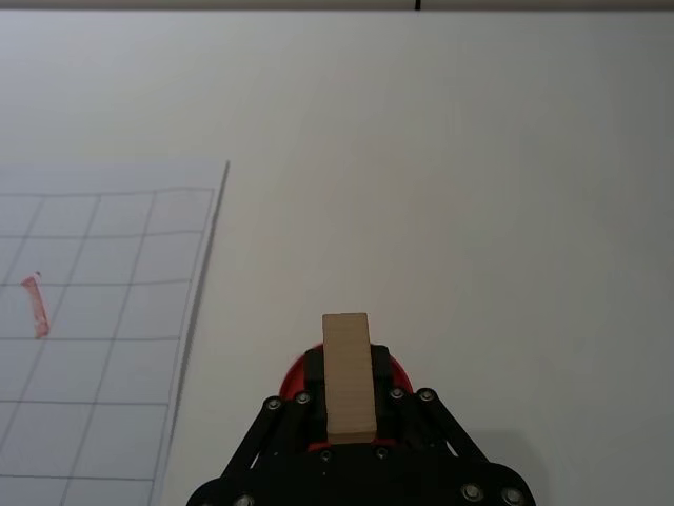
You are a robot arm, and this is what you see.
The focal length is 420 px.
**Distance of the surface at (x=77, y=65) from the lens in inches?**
13.1 in

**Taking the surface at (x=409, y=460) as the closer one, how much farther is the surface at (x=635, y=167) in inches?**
5.5 in

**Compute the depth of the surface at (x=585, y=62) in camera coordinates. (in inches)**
11.4 in

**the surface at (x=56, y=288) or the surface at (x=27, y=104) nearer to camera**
the surface at (x=56, y=288)

